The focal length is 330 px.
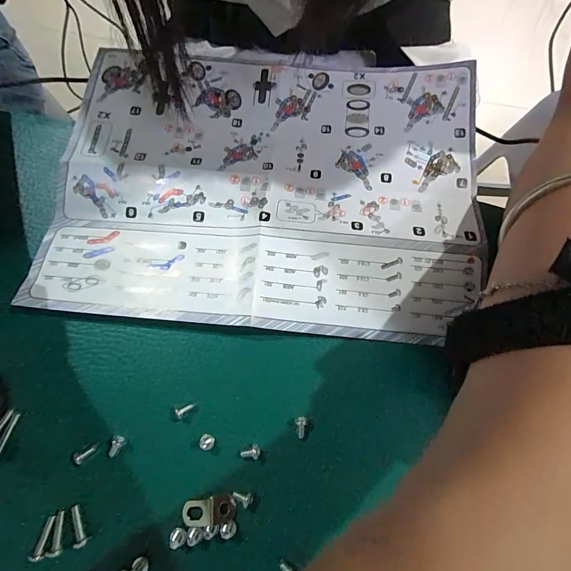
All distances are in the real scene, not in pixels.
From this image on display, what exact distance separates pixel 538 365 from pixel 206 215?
153mm

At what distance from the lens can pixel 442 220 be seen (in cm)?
17.3

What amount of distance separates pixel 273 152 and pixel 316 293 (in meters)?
0.091

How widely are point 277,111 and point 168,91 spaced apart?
0.067m

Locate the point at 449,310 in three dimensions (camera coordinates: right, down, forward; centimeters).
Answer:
(8.2, 1.2, 16.4)

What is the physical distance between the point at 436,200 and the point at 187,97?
15.9 cm

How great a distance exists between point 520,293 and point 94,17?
36.56 inches

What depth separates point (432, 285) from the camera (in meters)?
0.165

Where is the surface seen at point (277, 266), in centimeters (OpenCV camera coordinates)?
(-0.4, -0.9, 16.4)

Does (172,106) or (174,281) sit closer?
(174,281)

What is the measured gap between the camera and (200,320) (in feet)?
0.513

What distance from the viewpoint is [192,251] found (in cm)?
17.0

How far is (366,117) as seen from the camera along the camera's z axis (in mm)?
197

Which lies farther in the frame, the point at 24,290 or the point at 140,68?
the point at 140,68

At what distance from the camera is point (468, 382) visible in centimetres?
10.1

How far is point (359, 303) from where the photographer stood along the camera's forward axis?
163 millimetres

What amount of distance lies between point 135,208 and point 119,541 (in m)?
0.154

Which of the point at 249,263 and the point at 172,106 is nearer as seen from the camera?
the point at 249,263

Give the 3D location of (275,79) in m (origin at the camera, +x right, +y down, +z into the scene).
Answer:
(-0.006, -0.128, 0.204)

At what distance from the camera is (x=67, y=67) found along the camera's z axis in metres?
0.684

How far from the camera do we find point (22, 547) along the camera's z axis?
131 mm
